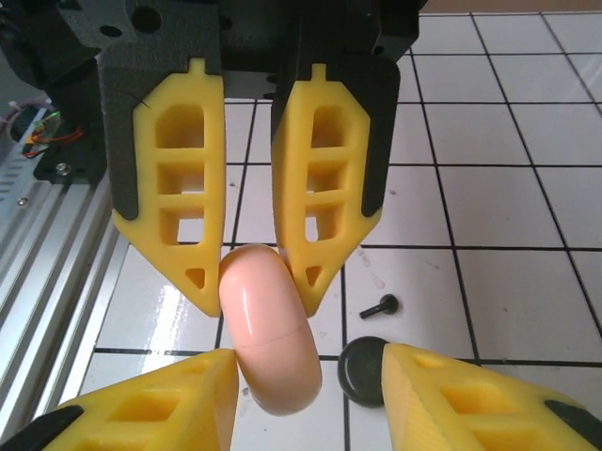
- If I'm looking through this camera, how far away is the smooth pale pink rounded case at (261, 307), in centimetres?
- approximately 8.9 cm
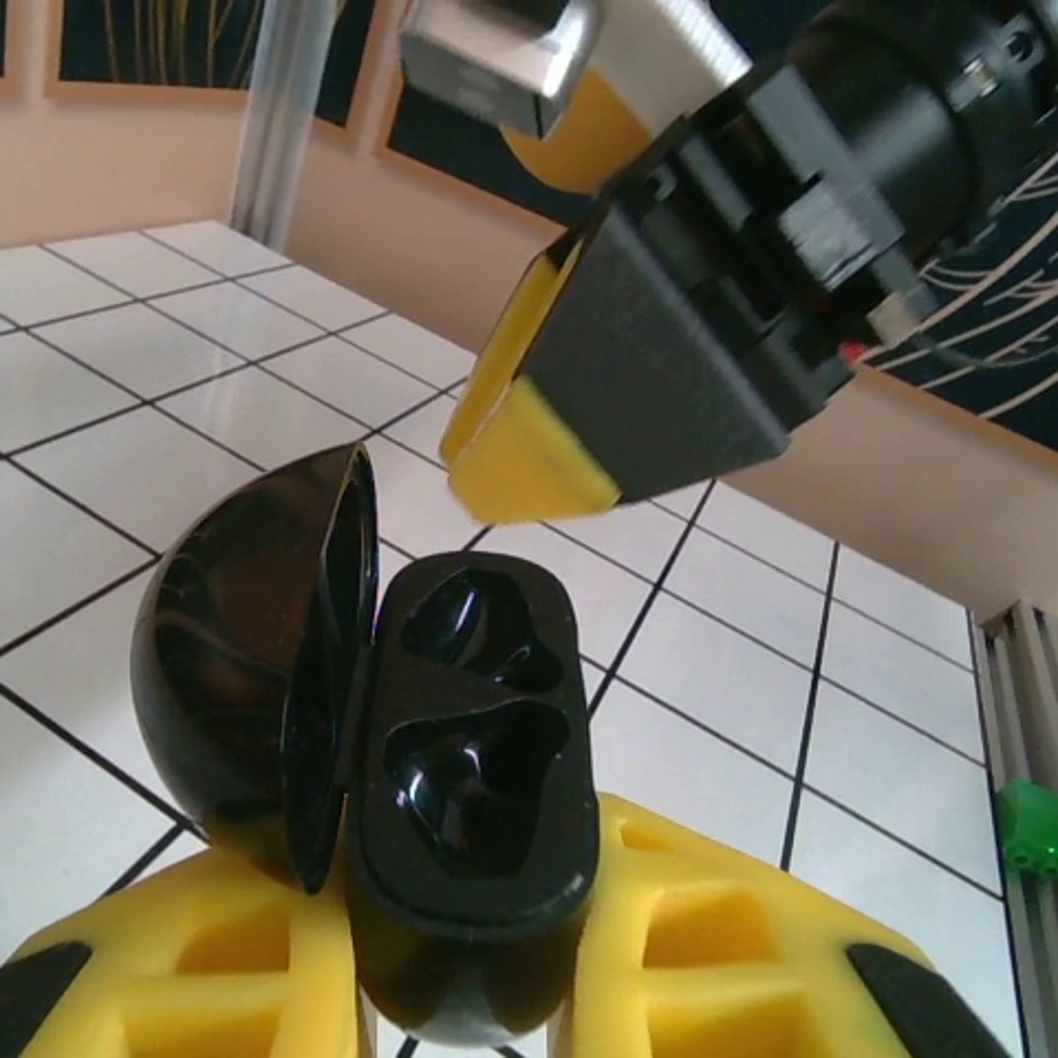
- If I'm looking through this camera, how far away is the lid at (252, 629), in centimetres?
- approximately 6.5 cm
